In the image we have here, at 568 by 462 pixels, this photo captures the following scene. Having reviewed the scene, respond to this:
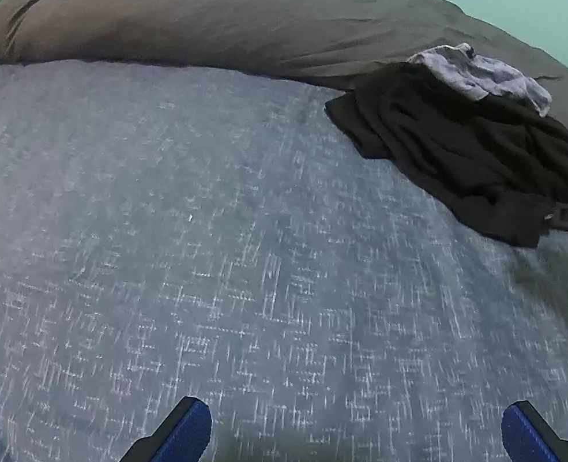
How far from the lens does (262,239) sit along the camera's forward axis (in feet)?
0.883

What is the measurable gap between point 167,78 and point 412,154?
343mm

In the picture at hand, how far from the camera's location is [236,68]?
1.597 feet

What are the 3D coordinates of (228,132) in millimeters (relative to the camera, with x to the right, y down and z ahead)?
(-62, -105, 370)

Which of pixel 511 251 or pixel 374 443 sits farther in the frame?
pixel 511 251

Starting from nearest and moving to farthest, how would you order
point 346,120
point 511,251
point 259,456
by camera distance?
1. point 259,456
2. point 511,251
3. point 346,120

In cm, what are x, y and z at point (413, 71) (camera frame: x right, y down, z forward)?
(15.1, -21.0, 40.2)

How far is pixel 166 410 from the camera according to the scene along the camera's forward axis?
0.169 metres

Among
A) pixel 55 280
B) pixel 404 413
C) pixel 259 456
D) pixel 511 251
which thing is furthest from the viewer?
pixel 511 251

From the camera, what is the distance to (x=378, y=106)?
1.314ft

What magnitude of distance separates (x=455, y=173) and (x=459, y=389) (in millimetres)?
241

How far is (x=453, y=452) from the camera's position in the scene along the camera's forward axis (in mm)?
166

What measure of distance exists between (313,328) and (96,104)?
0.391 meters

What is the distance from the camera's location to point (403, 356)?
0.701 ft

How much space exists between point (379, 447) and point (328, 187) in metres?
0.229

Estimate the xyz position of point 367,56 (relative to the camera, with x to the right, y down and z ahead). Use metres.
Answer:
(0.105, -0.254, 0.457)

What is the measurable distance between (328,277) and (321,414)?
101mm

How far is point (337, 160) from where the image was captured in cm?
36.6

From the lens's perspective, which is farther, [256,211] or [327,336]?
[256,211]

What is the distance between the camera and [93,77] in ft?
1.479

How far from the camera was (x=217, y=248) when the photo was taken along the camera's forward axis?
255 millimetres

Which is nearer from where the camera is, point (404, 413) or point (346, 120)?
point (404, 413)
